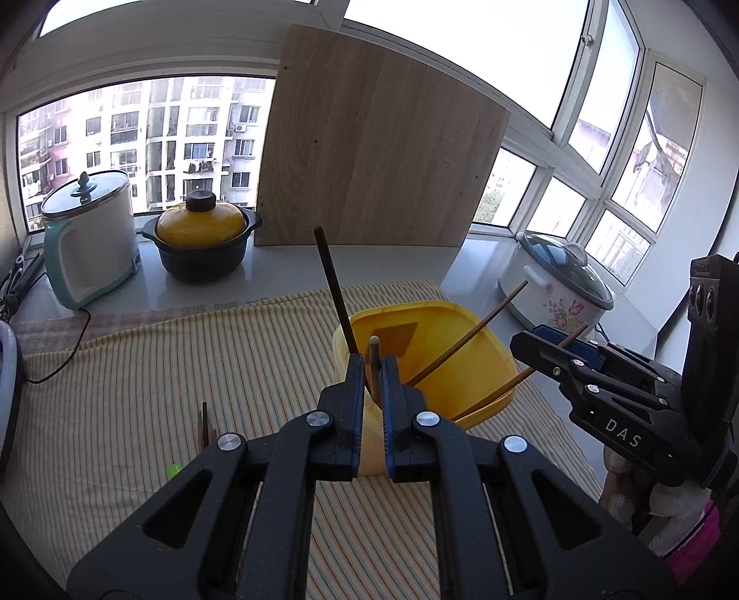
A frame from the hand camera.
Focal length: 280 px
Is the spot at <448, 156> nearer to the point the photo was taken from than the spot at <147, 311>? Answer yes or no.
no
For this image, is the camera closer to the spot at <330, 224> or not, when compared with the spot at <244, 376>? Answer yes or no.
no
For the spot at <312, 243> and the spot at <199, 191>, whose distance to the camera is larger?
the spot at <312, 243>
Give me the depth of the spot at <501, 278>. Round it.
23 inches
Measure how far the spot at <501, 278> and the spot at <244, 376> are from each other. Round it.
22 inches
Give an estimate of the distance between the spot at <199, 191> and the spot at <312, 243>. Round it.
10 inches
